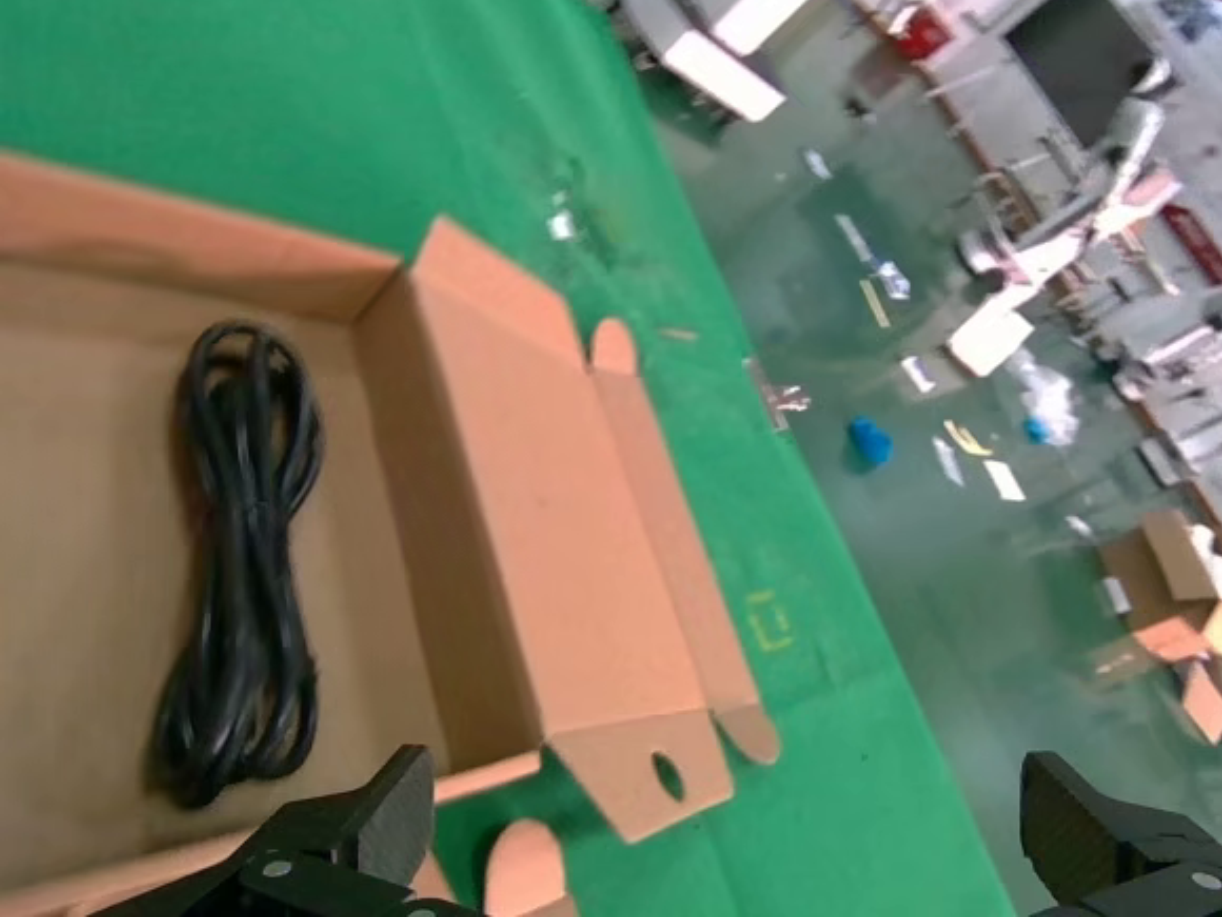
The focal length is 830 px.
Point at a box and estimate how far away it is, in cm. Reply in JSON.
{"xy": [1176, 622], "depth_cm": 360.4}
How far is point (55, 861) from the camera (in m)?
0.237
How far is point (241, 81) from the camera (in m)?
0.462
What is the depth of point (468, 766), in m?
0.338
